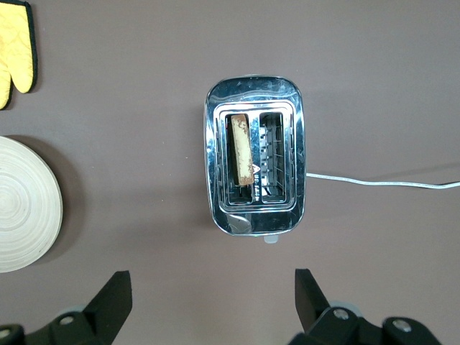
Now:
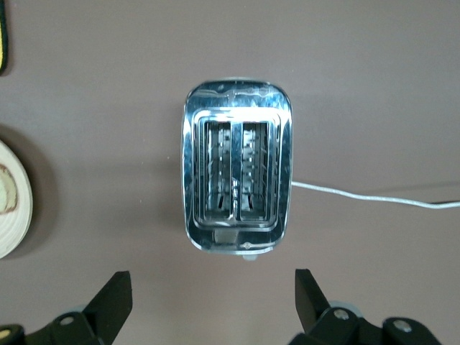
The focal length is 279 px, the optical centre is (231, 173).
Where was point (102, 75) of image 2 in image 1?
[123, 85]
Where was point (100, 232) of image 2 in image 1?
[125, 232]
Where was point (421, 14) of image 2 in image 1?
[410, 11]
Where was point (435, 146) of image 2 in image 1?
[435, 131]
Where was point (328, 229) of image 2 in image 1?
[341, 216]
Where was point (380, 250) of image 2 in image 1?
[393, 233]
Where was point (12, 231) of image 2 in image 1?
[44, 235]
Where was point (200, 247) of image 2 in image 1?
[226, 232]
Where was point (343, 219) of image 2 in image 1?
[354, 205]
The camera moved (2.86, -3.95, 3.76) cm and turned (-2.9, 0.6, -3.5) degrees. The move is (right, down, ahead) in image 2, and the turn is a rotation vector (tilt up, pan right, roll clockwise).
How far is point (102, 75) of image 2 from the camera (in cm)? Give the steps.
Match in image 1: (123, 85)
Lens distortion: small
Corrected for the turn = (123, 85) rotated by (2.9, -0.6, 3.5) degrees = (124, 62)
Parallax in x = 124 - 102 = 22 px
Pixels from centre = 124 - 231 = -107 px
Depth = (focal length × move right - pixels from centre × move ahead) / parallax = (279 × 2.86 - (-107) × 3.76) / 22 = (797.94 - (-402.32)) / 22 = 1200.26 / 22 = 54.6 cm
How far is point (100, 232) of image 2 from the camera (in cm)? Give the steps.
Match in image 1: (125, 232)
Lens distortion: small
Corrected for the turn = (125, 232) rotated by (2.9, -0.6, 3.5) degrees = (120, 211)
Parallax in y = 211 - 232 = -21 px
Pixels from centre = 211 - 173 = 38 px
Depth = (focal length × move down - pixels from centre × move ahead) / parallax = (279 × (-3.95) - 38 × 3.76) / (-21) = (-1102.05 - 142.88) / (-21) = -1244.93 / (-21) = 59.3 cm
